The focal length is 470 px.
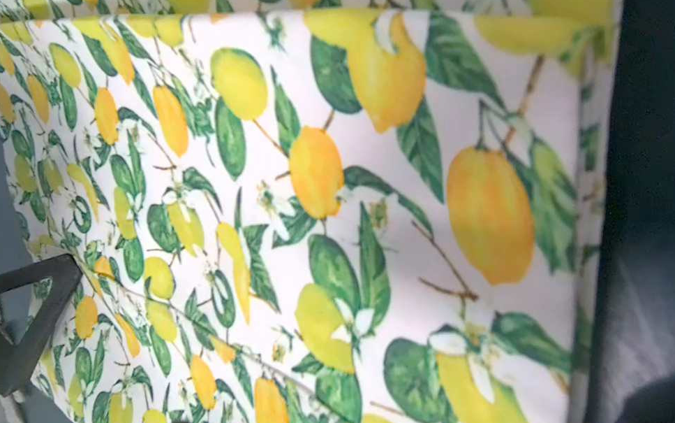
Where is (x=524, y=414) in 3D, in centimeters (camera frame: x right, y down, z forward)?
(3.9, 3.8, 9.4)

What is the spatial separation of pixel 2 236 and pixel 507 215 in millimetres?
471

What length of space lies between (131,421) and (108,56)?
16.9cm

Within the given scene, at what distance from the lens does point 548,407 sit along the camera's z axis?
89mm

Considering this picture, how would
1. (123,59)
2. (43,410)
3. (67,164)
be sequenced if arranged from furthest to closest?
(43,410) > (67,164) > (123,59)

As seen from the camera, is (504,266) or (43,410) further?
(43,410)

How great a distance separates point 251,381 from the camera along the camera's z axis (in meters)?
0.172

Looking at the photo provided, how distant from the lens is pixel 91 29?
18.4 cm

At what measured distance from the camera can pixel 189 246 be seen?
0.183 metres

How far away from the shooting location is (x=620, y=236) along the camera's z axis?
8.4cm

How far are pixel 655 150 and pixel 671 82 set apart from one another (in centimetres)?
1.1

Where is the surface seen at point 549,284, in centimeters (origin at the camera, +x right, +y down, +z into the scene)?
(4.0, 1.2, 8.3)

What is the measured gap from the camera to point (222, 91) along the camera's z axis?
14.2 centimetres

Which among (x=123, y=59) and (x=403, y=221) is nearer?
(x=403, y=221)

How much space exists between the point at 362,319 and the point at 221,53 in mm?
79

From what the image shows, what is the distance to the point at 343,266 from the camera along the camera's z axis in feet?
0.408

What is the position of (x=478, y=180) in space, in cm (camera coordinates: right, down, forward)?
(2.7, -0.6, 8.6)

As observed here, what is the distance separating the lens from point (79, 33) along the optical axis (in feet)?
0.633

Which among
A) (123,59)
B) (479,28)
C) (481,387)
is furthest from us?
(123,59)

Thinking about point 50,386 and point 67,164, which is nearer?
point 67,164

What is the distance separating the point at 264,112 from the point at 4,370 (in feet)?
0.857

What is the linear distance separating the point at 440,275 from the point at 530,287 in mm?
20

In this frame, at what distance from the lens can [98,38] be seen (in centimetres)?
18.3
